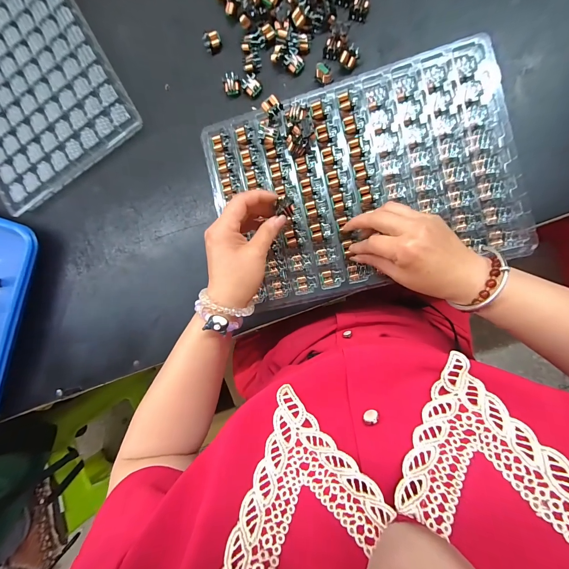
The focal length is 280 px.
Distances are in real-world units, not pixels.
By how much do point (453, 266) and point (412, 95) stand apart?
0.212 m

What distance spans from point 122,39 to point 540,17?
1.698ft

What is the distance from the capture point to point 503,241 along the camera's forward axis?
0.309 m

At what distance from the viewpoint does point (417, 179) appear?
32.6cm

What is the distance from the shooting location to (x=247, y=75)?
1.180 ft

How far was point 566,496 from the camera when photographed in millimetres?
139

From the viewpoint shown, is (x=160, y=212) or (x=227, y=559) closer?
(x=227, y=559)

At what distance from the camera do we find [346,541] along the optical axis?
5.78 inches

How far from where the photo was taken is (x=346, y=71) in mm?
349

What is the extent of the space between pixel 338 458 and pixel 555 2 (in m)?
0.524

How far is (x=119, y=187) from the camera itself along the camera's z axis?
409 millimetres

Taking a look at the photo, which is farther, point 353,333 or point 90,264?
point 90,264

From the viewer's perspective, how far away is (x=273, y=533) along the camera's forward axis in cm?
15.8

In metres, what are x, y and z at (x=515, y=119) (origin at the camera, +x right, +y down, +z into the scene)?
(0.270, -0.192, 0.326)

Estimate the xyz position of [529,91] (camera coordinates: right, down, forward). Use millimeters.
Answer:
(280, -220, 320)

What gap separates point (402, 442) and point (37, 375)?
54.8 cm

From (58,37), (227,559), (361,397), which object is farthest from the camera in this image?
(58,37)

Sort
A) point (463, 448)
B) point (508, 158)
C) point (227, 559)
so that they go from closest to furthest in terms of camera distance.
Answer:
point (227, 559), point (463, 448), point (508, 158)

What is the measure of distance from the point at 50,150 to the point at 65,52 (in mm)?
137

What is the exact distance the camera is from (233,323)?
10.74 inches

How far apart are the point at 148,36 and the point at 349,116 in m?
0.305

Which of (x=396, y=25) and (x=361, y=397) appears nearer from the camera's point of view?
(x=361, y=397)

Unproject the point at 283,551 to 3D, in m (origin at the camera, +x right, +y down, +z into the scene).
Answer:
(-0.001, 0.145, 0.152)
